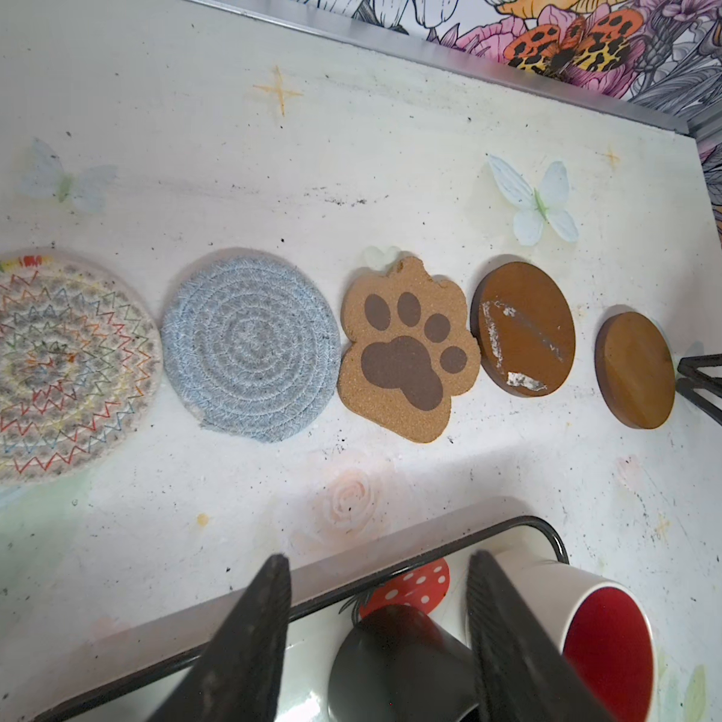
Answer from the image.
gap fingertips the scratched glossy brown disc at <634, 359> (inches) = 16
three-part gripper move to the black cup at <402, 668> (inches; use signs: + is right and up and forward) = [0, -5, 2]
Camera frame vertical offset sign from the tool axis for the red-lined cup at <590, 615> = down
the red-lined cup at <590, 615> side relative to gripper (left/right) = right
finger-to-whitish woven round at <20, 377> gap (inches) = 8
